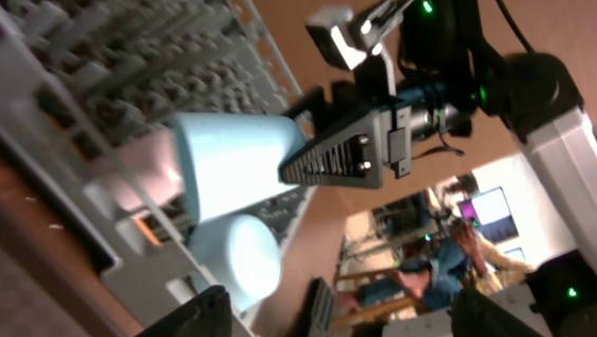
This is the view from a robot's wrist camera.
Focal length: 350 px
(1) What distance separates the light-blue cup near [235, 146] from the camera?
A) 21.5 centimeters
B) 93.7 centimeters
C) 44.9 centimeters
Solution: A) 21.5 centimeters
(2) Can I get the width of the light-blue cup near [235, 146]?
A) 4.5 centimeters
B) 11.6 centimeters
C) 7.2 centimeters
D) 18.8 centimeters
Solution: C) 7.2 centimeters
